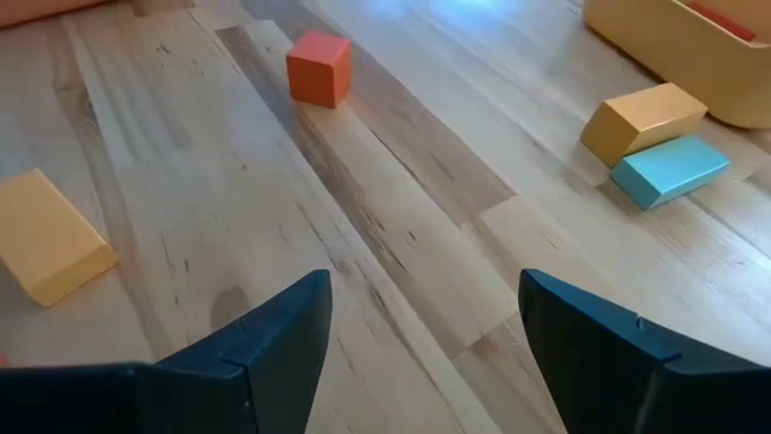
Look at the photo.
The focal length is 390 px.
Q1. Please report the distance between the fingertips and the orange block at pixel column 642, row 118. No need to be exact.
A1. about 184 mm

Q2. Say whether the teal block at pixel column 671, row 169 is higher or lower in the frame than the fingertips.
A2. higher

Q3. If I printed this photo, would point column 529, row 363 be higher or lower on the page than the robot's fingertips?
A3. lower

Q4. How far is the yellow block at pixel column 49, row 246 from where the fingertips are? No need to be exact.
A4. about 152 mm

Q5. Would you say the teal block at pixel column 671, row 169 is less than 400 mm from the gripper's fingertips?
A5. yes

